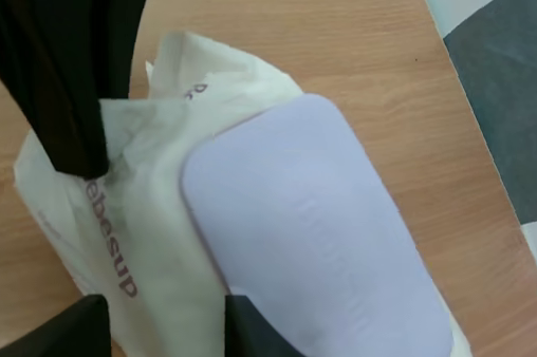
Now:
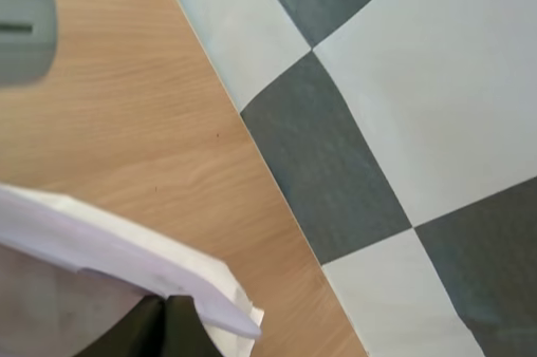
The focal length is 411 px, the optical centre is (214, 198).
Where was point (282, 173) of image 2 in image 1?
[488, 111]
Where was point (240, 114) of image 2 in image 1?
[443, 40]
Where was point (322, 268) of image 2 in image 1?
[522, 228]
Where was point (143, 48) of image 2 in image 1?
out of view
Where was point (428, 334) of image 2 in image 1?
out of view
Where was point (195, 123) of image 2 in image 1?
[392, 42]
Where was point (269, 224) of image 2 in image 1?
[464, 166]
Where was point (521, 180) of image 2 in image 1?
out of view
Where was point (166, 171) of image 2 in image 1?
[358, 89]
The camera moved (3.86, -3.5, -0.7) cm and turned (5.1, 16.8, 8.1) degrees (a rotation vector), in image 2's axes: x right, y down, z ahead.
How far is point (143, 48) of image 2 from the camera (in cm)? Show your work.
Match in image 1: out of view, so can't triangulate
Depth by eye ≈ 34.1 cm
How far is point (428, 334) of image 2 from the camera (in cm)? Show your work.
Match in image 1: out of view, so can't triangulate
Depth by eye ≈ 29.4 cm
